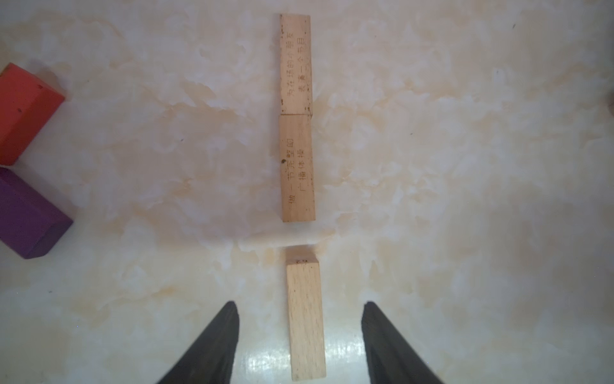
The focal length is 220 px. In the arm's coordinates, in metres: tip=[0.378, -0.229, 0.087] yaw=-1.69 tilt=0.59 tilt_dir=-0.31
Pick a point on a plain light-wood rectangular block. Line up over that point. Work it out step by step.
Plain light-wood rectangular block: pixel (304, 318)
Where the gripper would land: (290, 274)
Gap right in the picture ≈ 0.011 m
Gap up in the picture ≈ -0.029 m
Picture right, in the arm's axes = (cos(yaw), sin(yaw)) = (cos(-1.69), sin(-1.69)) = (-0.119, -0.993)
Picture up, in the arm's axes = (-sin(yaw), cos(yaw)) = (0.993, -0.119)
Move = gap right · picture right + gap up · picture up = 0.011 · (-0.119, -0.993) + (-0.029) · (0.993, -0.119) = (-0.030, -0.007) m
New position = tip + move = (0.378, -0.229) + (-0.030, -0.007) = (0.348, -0.236) m
Length of the move = √((-0.030)² + (-0.007)²) = 0.031 m
Lined up before moving (within 0.02 m)? 0.031 ≥ 0.02, so no
